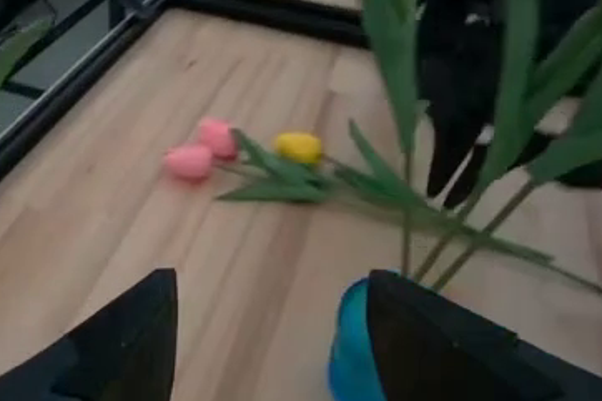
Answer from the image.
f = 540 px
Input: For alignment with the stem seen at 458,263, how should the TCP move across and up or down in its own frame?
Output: Move the gripper 177 mm right and 142 mm down.
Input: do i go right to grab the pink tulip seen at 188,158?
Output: no
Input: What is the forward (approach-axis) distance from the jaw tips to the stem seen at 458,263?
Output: Approx. 306 mm.
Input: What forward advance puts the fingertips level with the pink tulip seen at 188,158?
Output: Estimated 385 mm.
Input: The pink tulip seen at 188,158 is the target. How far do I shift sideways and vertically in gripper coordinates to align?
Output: Shift 51 mm left and 74 mm down.
